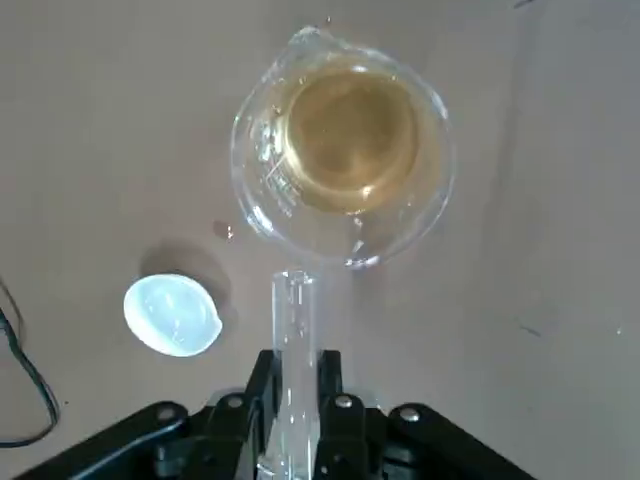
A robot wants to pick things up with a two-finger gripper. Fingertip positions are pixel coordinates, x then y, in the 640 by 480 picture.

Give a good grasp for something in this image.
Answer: [[126, 269], [232, 333]]

